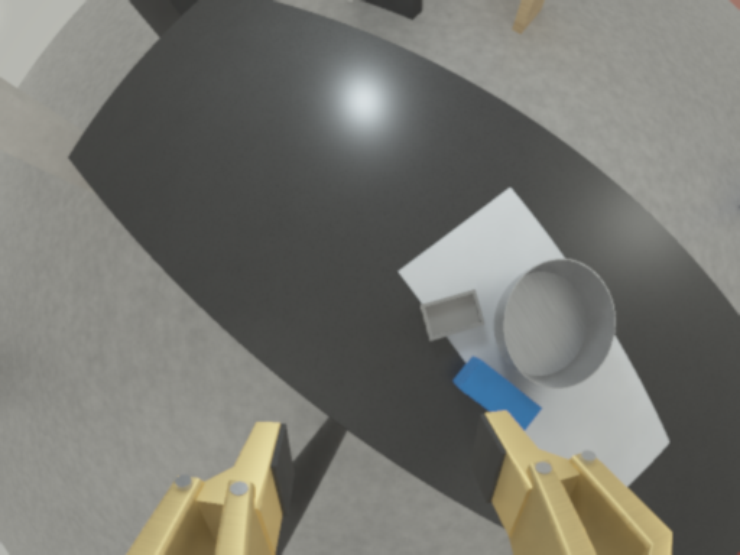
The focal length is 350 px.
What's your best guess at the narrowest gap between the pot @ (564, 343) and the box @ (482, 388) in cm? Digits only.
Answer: 1.5
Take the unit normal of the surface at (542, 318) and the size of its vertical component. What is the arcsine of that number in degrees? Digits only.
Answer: 90
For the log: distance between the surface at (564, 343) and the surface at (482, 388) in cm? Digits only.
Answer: 14.6
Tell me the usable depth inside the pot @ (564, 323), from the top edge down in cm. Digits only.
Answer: 6.5
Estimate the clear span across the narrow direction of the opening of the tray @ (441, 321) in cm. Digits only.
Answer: 3.8
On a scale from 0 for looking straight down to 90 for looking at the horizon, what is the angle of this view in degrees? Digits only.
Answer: 9
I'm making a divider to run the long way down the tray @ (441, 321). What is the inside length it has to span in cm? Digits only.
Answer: 6.4
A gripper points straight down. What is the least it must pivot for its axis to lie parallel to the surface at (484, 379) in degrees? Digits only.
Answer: 90
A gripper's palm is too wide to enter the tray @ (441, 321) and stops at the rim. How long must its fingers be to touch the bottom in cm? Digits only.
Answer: 0.8
